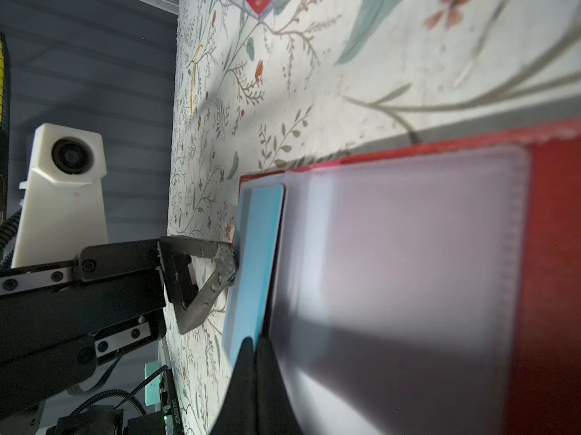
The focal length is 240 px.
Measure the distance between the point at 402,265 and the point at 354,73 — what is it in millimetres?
64

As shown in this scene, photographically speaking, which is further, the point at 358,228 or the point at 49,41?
the point at 49,41

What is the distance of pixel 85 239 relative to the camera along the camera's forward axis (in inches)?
5.82

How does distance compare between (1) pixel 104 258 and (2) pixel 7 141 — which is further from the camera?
(2) pixel 7 141

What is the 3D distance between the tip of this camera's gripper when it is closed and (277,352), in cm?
1.3

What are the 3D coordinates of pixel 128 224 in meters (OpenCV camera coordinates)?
(-0.390, 0.015, 0.537)

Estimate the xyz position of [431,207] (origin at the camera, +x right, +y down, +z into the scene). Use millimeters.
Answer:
(33, -2, 63)

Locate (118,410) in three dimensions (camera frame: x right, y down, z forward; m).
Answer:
(-0.245, 0.258, 0.322)

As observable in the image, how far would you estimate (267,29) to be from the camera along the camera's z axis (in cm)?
14.6

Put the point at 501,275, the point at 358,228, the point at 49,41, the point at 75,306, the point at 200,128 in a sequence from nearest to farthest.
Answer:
the point at 501,275 → the point at 358,228 → the point at 75,306 → the point at 200,128 → the point at 49,41

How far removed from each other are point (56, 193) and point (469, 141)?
0.20m

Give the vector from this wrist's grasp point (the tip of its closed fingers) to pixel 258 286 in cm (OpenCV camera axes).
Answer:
(-0.1, -1.8, 1.9)

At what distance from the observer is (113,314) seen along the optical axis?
0.463 ft

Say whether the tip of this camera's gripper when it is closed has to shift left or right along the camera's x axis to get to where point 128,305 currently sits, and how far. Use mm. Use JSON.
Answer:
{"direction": "left", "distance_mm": 93}

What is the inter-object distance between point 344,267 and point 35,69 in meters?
0.70

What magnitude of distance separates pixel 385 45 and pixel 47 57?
68.6 centimetres

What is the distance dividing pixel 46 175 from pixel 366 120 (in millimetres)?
170

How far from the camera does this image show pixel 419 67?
71 mm

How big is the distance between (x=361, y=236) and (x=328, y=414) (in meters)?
0.05

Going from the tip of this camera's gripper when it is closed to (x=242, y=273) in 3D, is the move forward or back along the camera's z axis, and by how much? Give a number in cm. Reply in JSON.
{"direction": "forward", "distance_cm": 3.6}

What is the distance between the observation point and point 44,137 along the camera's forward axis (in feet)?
0.40

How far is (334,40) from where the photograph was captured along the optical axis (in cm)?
9.8

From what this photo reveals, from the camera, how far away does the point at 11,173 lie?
1.353ft

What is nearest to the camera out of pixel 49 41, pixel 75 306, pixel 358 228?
pixel 358 228

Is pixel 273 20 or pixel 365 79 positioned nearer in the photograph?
pixel 365 79

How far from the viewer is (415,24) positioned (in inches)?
2.83

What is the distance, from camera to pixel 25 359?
10.1 centimetres
